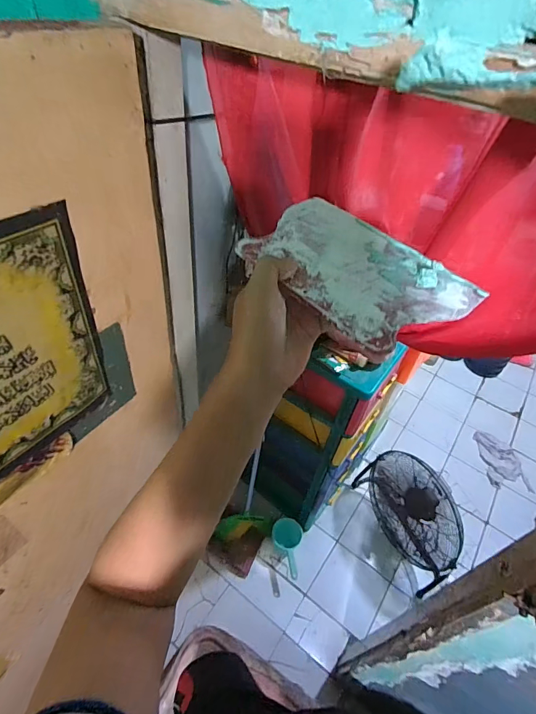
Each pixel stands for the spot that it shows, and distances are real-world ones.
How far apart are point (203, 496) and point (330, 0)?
0.463m

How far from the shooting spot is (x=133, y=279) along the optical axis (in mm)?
645

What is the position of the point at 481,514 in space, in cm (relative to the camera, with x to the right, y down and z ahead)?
(119.8, 88.7, 215.2)

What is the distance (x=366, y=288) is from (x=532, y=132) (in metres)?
0.279

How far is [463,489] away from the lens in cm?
225.5

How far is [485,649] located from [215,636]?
0.777 metres

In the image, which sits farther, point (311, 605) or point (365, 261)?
point (311, 605)

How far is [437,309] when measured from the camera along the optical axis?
33.3 centimetres

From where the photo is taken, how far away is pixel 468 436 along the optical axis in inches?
99.85

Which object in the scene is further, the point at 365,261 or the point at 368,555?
the point at 368,555

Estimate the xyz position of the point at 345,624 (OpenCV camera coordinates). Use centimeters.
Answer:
(36.7, 127.2, 182.2)

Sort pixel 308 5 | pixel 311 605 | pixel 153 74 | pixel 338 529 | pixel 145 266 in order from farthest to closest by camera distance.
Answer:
1. pixel 338 529
2. pixel 311 605
3. pixel 145 266
4. pixel 153 74
5. pixel 308 5

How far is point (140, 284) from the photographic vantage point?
664 millimetres

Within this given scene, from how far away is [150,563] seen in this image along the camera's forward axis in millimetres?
332

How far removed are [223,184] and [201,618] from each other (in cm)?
184.6

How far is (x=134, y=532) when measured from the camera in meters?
0.335

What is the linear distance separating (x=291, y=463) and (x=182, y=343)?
1204 millimetres

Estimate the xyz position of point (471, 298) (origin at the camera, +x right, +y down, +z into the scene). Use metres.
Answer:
(0.183, -0.052, 0.344)

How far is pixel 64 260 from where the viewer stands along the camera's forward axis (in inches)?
20.40

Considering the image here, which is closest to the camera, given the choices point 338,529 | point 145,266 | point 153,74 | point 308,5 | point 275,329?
point 275,329

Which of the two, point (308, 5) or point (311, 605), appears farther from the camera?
point (311, 605)

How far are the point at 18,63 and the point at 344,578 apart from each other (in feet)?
7.226

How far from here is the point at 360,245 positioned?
0.381 metres
